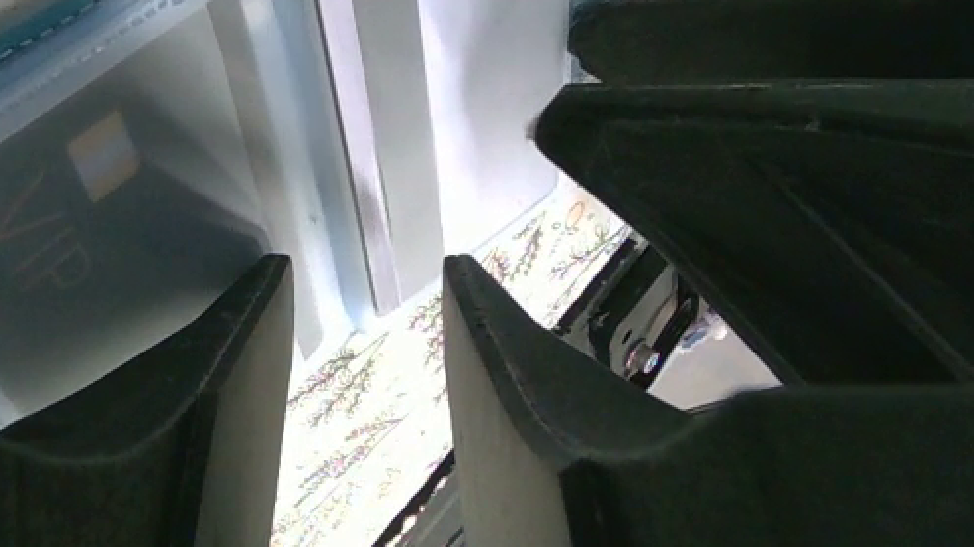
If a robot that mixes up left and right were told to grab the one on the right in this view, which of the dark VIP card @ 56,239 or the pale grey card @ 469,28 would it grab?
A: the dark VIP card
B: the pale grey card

A: the dark VIP card

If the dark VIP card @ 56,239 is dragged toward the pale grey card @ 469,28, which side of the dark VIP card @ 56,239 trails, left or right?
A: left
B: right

A: left

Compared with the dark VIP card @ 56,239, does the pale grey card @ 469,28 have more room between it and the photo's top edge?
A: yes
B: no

B: no

